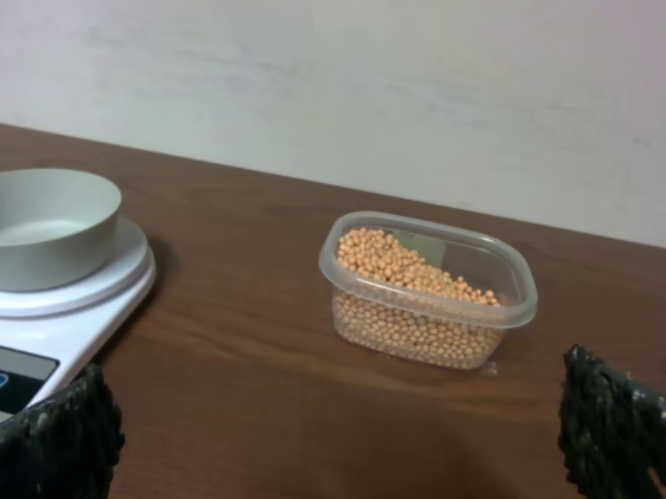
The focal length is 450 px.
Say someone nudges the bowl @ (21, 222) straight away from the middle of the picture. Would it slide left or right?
Left

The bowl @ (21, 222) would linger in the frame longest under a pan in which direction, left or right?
Left

